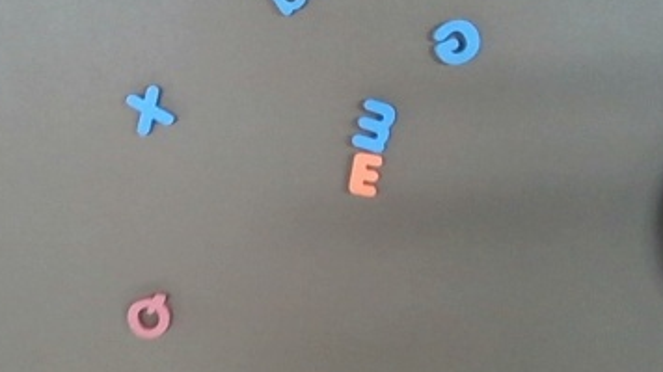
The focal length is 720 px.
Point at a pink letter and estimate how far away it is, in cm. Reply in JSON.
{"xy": [151, 315], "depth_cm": 57.0}
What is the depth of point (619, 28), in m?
0.521
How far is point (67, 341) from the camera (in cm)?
58.0
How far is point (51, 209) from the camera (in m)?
0.561
